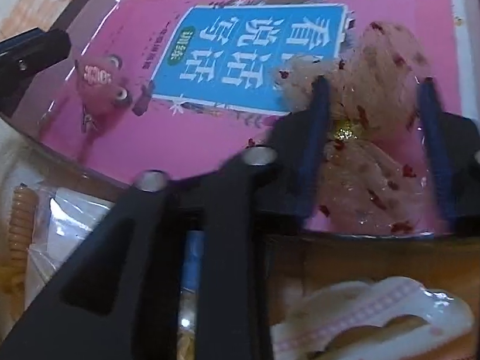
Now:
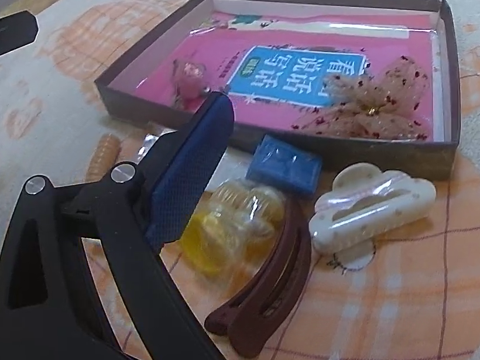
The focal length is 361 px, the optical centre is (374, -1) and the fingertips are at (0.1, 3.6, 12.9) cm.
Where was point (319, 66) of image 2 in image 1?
[276, 33]
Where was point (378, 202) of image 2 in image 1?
[370, 342]
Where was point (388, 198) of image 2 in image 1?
[387, 335]
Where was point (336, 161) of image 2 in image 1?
[296, 248]
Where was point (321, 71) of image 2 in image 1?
[278, 42]
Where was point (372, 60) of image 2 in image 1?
[358, 12]
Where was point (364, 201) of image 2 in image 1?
[347, 335]
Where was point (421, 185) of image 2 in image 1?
[444, 306]
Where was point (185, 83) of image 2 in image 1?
[90, 96]
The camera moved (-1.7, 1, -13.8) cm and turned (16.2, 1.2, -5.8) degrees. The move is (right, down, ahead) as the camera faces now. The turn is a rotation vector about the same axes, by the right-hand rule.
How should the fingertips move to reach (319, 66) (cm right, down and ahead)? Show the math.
Match in image 1: (276, 33)
Lens distortion: small
Without the rotation = (276, 33) rotated by (-16.2, -1.2, 5.8) degrees = (252, 131)
Disparity in x = 252 - 319 = -67 px
Pixels from centre = 252 - 374 = -122 px
Depth = (focal length · move right - pixels from centre · move ahead) / disparity = (361 · (-1.7) - (-122) · (-13.8)) / (-67) = (-613.7 - 1683.6) / (-67) = -2297.3 / (-67) = 34.3 cm
Right of the camera = (x - centre x) · depth / focal length = (319 - 374) · 34.3 / 361 = -5.2 cm
Down from the camera = (y - centre y) · depth / focal length = (66 - (-1)) · 34.3 / 361 = 6.4 cm
From the fingertips = (right, down, depth) - fingertips = (-5.2, 6.4, 34.3) - (0.1, 3.6, 12.9) = (-5.3, 2.8, 21.4) cm
Would closing now pinch that exact spot? no
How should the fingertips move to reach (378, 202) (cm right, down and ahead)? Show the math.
Match in image 1: (370, 342)
Lens distortion: too large to triangulate
Depth by eye ≈ 17.8 cm
Right of the camera ≈ 0.2 cm
Down from the camera ≈ 11.3 cm
From the fingertips = (right, down, depth) - fingertips = (0.2, 11.3, 17.8) - (0.1, 3.6, 12.9) = (0.1, 7.7, 4.9) cm
Would closing now pinch that exact spot? no
